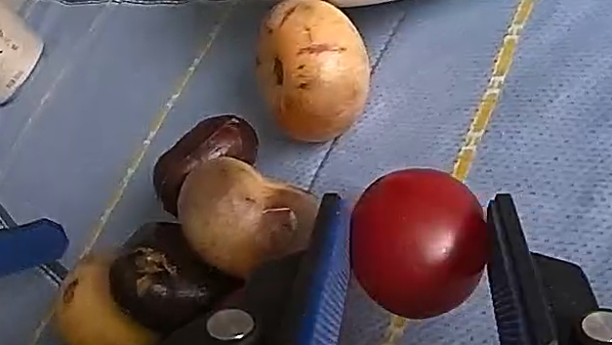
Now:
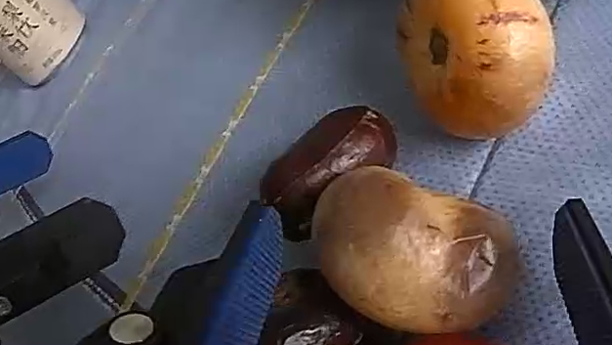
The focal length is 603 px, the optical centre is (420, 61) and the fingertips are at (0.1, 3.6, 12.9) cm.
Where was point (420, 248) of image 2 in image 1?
[239, 213]
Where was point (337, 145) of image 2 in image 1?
[204, 142]
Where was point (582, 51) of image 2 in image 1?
[403, 71]
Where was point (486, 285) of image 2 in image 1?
[288, 245]
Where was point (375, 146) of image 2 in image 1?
[234, 143]
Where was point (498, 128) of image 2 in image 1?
[326, 133]
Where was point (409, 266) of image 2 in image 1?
[231, 225]
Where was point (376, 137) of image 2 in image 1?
[235, 137]
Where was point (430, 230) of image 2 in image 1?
[247, 201]
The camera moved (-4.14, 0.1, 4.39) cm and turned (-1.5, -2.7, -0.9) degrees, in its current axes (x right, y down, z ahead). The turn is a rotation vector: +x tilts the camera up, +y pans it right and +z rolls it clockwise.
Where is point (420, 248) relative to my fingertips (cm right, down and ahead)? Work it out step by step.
In image 1: (239, 213)
Lens distortion: too large to triangulate
Depth by eye: about 11.1 cm
Right of the camera: about 0.0 cm
Down from the camera: about 3.6 cm
From the fingertips = (right, down, depth) - fingertips = (0.0, 3.6, 11.1) - (0.1, 3.6, 12.9) = (-0.1, 0.0, -1.8) cm
Between the fingers? yes
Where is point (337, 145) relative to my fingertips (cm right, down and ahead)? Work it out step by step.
In image 1: (204, 142)
Lens distortion: too large to triangulate
Depth by eye: about 14.4 cm
Right of the camera = (x - centre x) * depth / focal length = (337 - 420) * 14.4 / 603 = -2.0 cm
Down from the camera = (y - centre y) * depth / focal length = (145 - 61) * 14.4 / 603 = 2.0 cm
From the fingertips = (right, down, depth) - fingertips = (-2.0, 2.0, 14.4) - (0.1, 3.6, 12.9) = (-2.1, -1.6, 1.5) cm
Between the fingers? no
